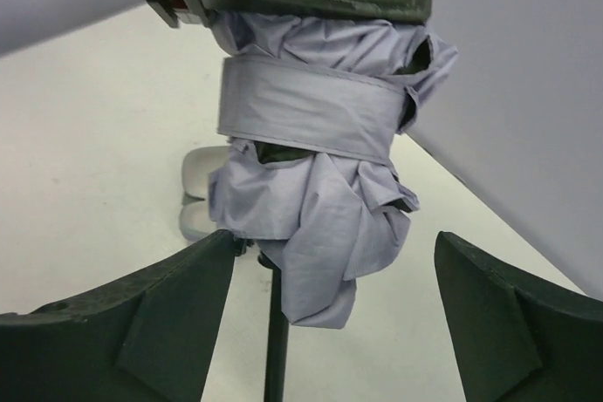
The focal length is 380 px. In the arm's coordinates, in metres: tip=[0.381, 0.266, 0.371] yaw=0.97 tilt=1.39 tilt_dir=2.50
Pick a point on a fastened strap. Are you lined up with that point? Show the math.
Fastened strap: at (311, 105)
Going straight down, the gripper lands at: (333, 238)
Offset right in the image ≈ -0.015 m
Offset up in the image ≈ 0.034 m
Image right, in the arm's axes = (cos(yaw), sin(yaw)) = (cos(0.97), sin(0.97)) = (0.565, 0.825)
Image up, in the arm's axes = (-sin(yaw), cos(yaw)) = (-0.825, 0.565)
Move = offset right · image right + offset up · image up = -0.015 · (0.565, 0.825) + 0.034 · (-0.825, 0.565) = (-0.037, 0.007) m
Target = tip + move = (0.381, 0.266) + (-0.037, 0.007) = (0.344, 0.273) m
Length of the move = √((-0.037)² + 0.007²) = 0.038 m
Lined up (within 0.02 m)? 0.038 ≥ 0.02, so no
